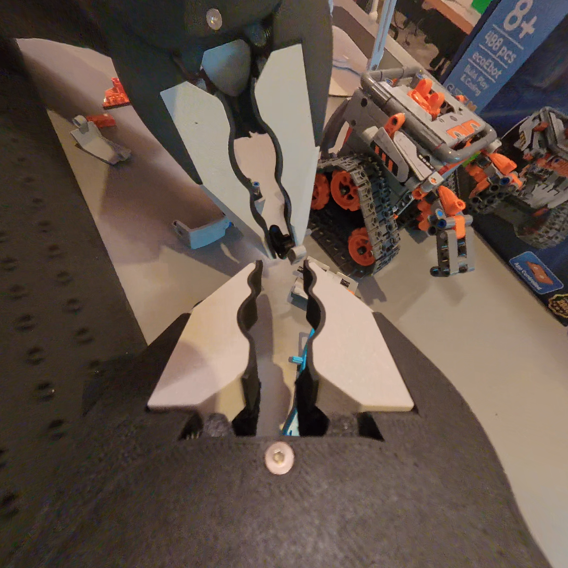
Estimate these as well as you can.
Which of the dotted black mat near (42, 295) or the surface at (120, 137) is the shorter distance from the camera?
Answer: dotted black mat near (42, 295)
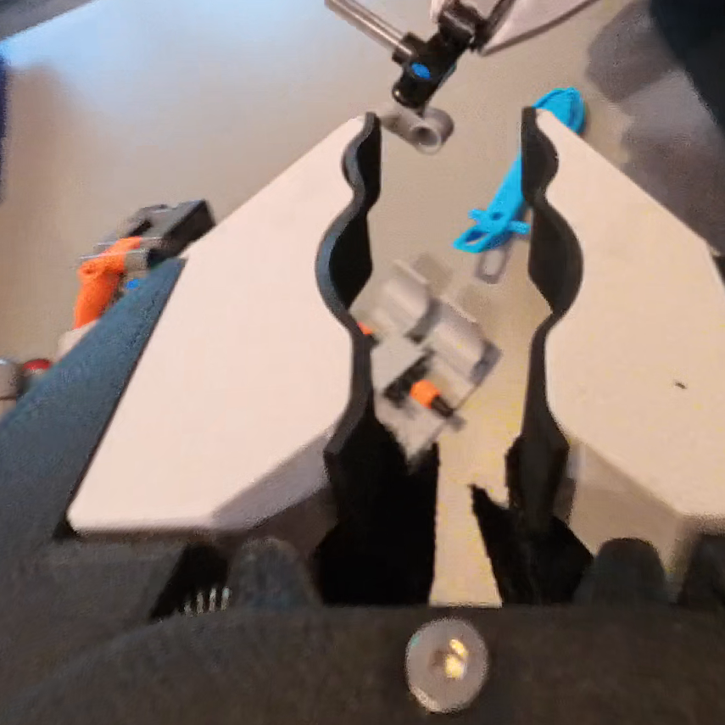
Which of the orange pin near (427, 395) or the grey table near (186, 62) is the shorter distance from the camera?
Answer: orange pin
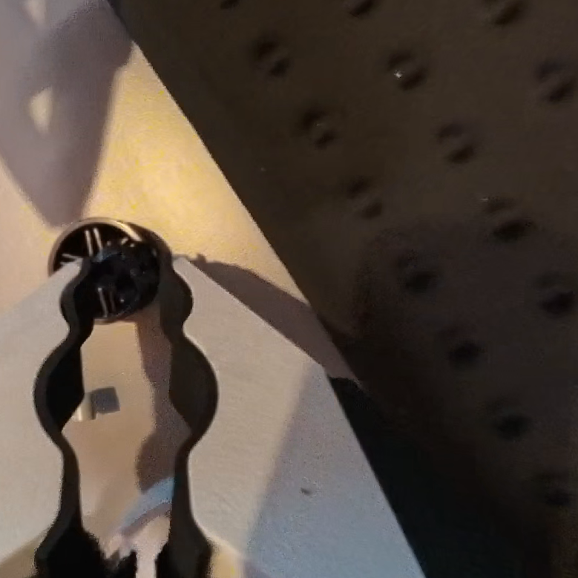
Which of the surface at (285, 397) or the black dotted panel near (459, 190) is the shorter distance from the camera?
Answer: surface at (285, 397)
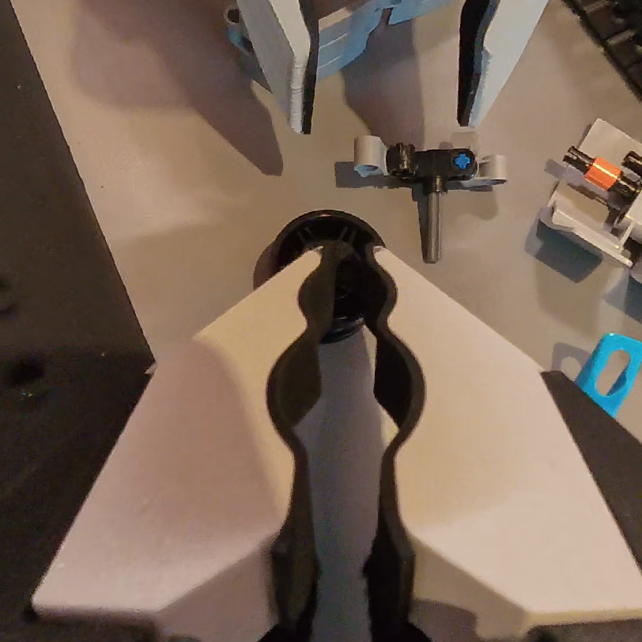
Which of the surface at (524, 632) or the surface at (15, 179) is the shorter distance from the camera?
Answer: surface at (524, 632)
